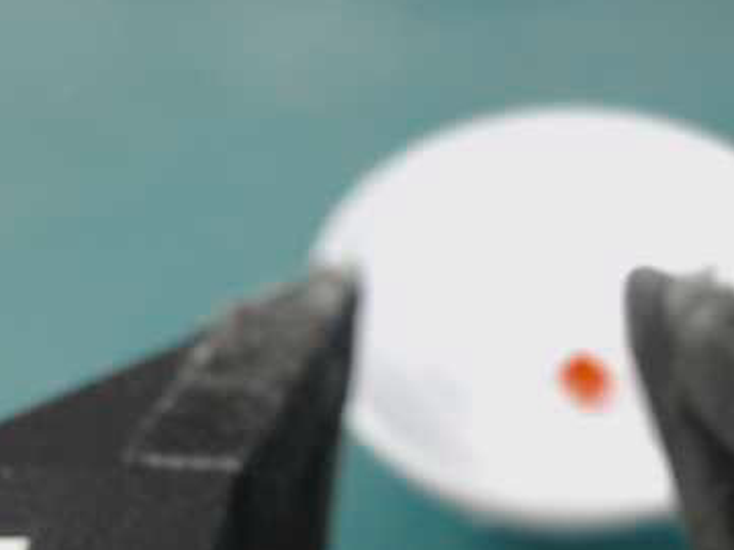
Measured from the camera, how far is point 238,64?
58.3 centimetres

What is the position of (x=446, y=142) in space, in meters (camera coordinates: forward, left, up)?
(0.435, -0.026, 0.044)

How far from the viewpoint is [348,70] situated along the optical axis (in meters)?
0.572

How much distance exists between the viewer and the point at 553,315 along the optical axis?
451mm

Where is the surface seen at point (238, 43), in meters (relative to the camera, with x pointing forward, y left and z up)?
(0.594, 0.058, 0.103)

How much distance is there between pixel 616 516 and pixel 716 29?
0.293 meters

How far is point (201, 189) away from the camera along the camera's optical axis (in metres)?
0.530

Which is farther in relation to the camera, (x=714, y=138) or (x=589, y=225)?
(x=714, y=138)

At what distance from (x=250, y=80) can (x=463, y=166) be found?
0.164m

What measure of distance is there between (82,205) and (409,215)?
6.28 inches

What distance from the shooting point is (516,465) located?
1.336 feet

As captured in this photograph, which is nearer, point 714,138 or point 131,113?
point 714,138

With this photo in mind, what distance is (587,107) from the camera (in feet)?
1.769

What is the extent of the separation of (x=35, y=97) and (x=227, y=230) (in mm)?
130

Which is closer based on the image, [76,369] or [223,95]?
[76,369]

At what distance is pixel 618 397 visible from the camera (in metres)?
0.423

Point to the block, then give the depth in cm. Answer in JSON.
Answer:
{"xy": [585, 377], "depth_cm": 41.7}

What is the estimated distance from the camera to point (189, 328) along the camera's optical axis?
0.480m
